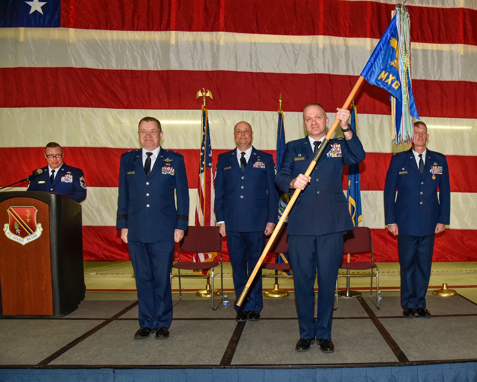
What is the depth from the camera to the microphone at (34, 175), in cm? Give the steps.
Edges: (24, 180), (42, 169)
Real span across the line of sight ~ 17.8 cm
Span in pixels = sqrt((42 - 24)**2 + (180 - 169)**2) = 21 px
Focal length ~ 400 px
Depth = focal length * real span / span in pixels = 400 * 17.8 / 21 = 339.0 cm
